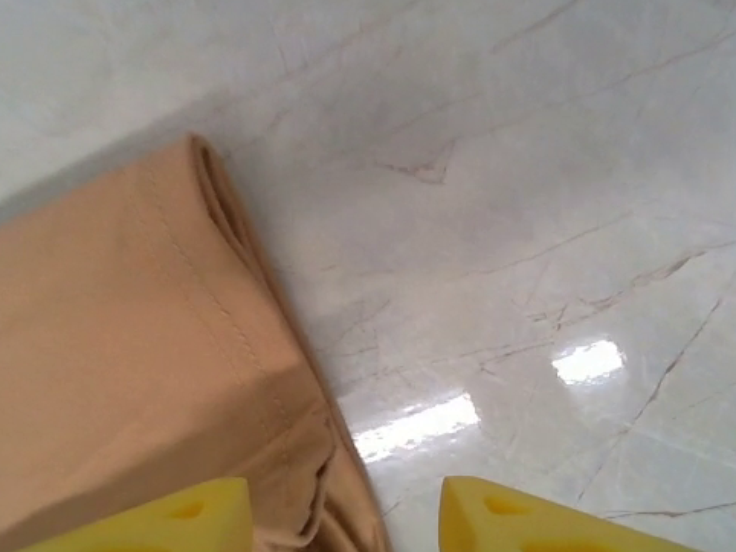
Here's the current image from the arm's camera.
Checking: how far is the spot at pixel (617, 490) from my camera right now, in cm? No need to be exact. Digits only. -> 16
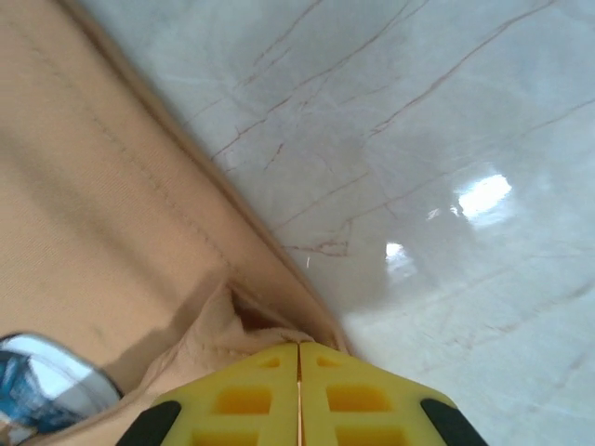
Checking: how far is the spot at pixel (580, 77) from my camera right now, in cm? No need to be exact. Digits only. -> 7
